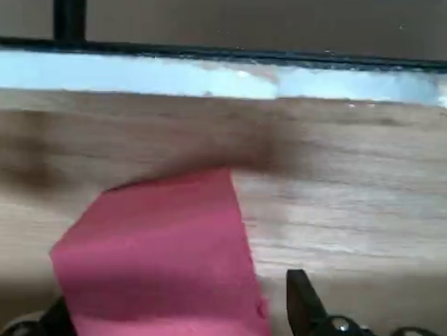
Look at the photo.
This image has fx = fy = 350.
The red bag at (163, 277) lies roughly 4.8 centimetres from the fingertips.
